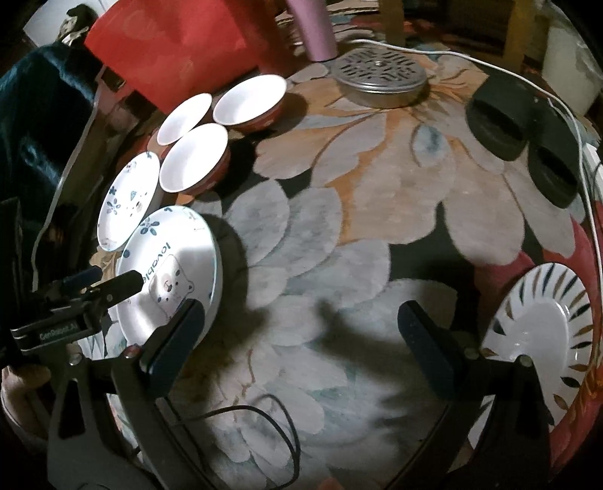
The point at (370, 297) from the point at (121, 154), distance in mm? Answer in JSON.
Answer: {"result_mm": 643}
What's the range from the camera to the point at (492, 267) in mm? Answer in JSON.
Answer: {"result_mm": 164}
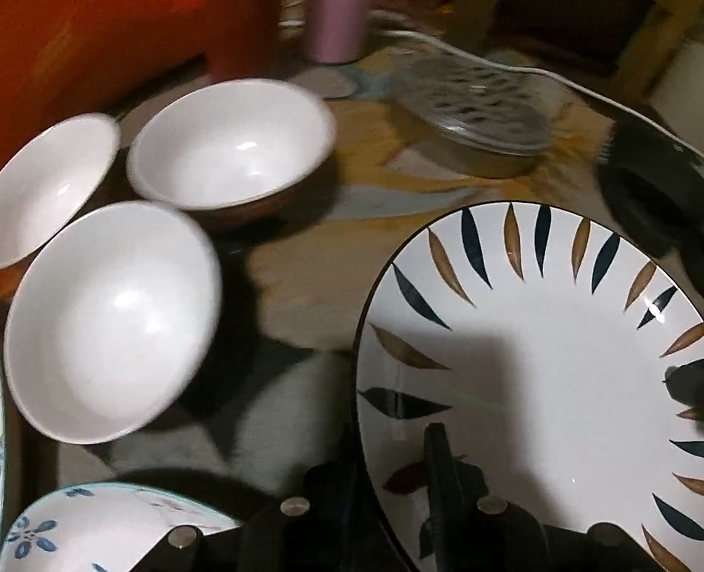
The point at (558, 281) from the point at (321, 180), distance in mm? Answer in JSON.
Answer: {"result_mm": 152}
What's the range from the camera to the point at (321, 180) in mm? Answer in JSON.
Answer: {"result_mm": 235}
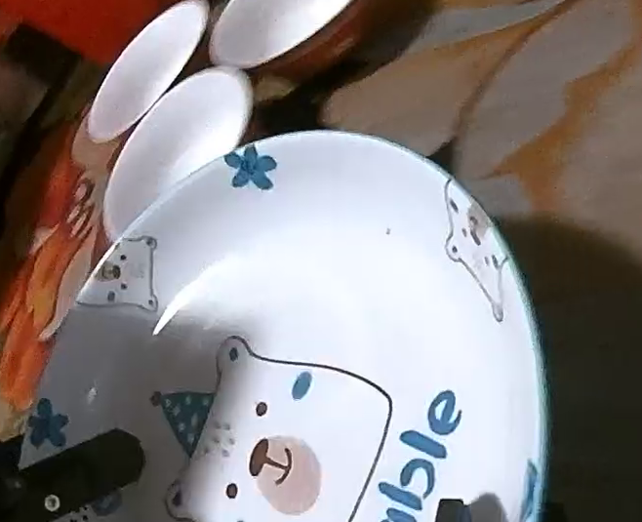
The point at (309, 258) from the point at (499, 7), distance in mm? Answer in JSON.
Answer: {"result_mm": 207}
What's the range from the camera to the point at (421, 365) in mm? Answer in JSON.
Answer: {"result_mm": 143}
